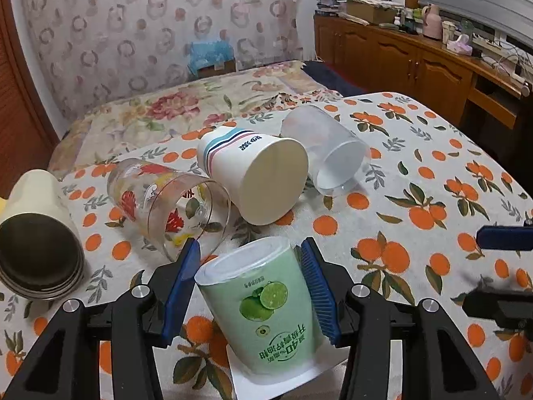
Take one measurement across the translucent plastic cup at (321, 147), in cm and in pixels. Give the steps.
Physical size ≈ 9.8 cm
Edges: (287, 116), (359, 183)
Size in pixels = √((359 − 287)² + (183 − 116)²) = 98 px
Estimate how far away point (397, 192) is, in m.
0.210
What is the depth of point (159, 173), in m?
0.174
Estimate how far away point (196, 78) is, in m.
1.743
